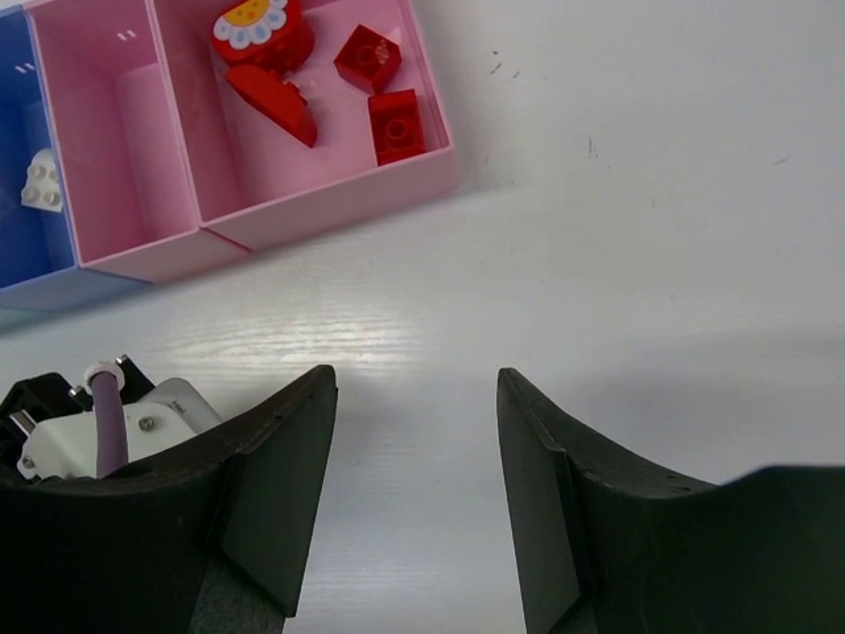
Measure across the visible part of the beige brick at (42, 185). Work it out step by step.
Physical size ≈ 4.3 cm
Opposite edges: (42, 149), (42, 209)
Size in pixels = 209 - 149 = 60 px
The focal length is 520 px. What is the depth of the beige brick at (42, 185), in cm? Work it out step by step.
Distance = focal length · physical size / size in pixels = 520 · 4.3 / 60 = 37.3 cm
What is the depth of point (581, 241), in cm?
33.8
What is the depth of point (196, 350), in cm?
35.4
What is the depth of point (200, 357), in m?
0.353
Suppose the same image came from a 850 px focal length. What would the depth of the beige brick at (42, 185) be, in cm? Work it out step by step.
Distance = focal length · physical size / size in pixels = 850 · 4.3 / 60 = 60.9 cm
